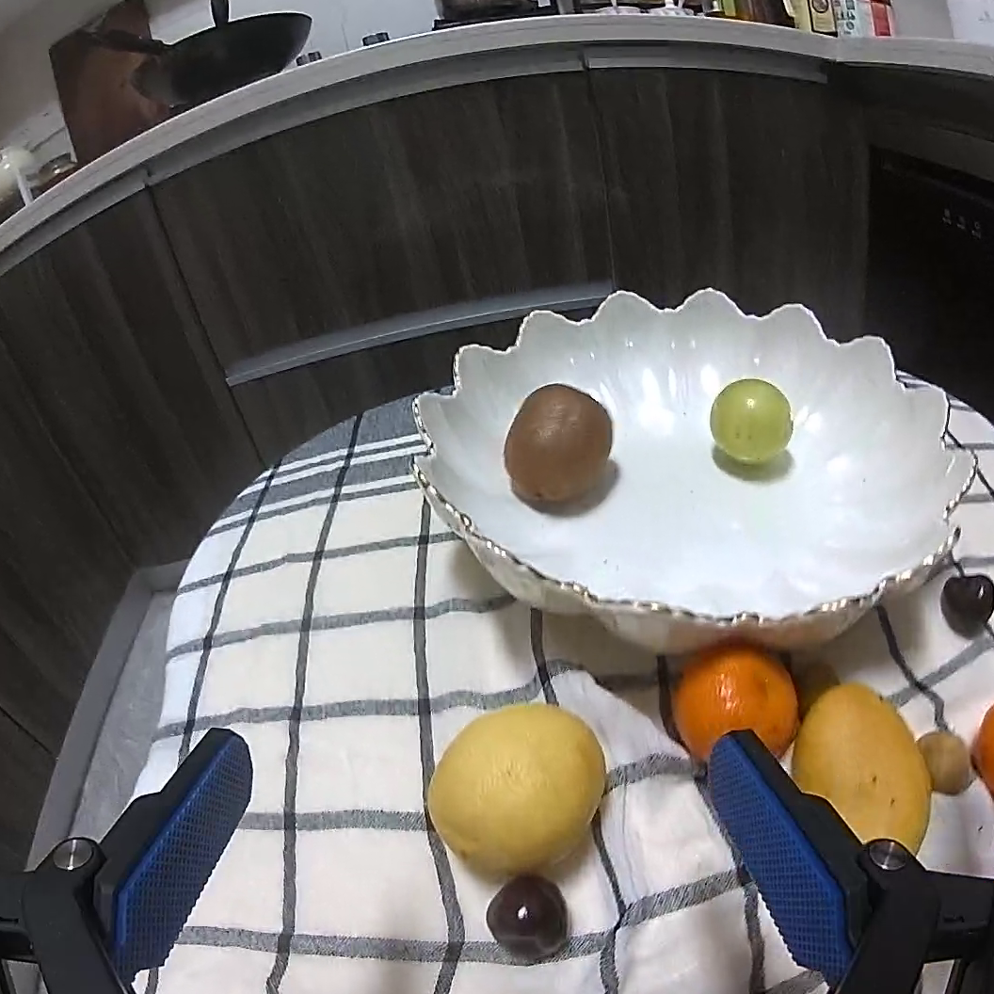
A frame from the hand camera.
Rebuilding this photo as paper cutout layers, should the lemon be placed behind the green grape at x=748, y=420? Answer: No
Working up from the photo's lower edge, would the brown kiwi be met later than the mango? Answer: Yes
Scrolling through this picture from its upper end, which of the green grape at x=748, y=420 or the mango do you come across first? Answer: The green grape
With a barrier placed midway between the mango and the brown kiwi, which side of it in the image, right or left, would the arm reach to grab the brown kiwi? Answer: Left
Making a collage where they overlap and the real depth order is kept, which of the mango or the brown kiwi goes behind? Answer: The brown kiwi
If a vertical line is drawn on the image halfway between the green grape at x=748, y=420 and the lemon, is the green grape at x=748, y=420 to its right or left? Answer: Right
